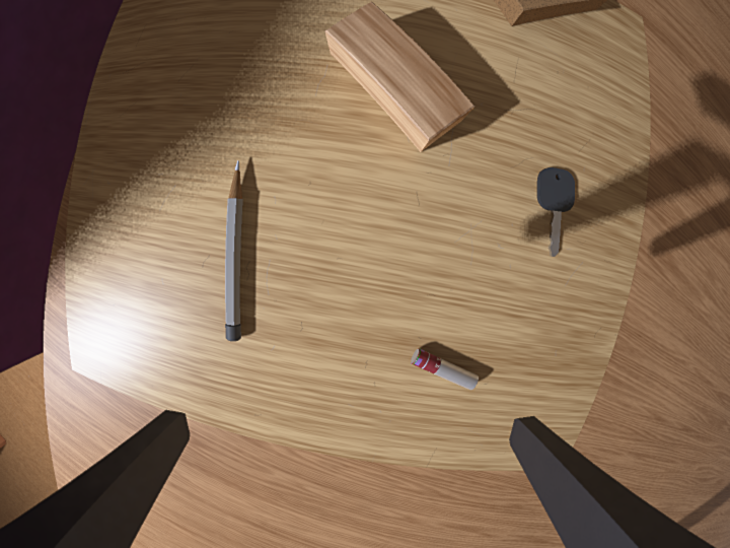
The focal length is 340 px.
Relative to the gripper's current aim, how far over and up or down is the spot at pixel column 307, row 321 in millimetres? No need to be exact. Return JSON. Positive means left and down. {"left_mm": 26, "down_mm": -3}
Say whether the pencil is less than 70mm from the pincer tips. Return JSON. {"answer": false}
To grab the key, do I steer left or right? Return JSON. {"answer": "right"}
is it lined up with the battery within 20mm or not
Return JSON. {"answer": false}
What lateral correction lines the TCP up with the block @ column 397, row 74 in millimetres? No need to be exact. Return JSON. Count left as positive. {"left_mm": -24}
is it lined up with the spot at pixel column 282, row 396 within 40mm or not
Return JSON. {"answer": false}
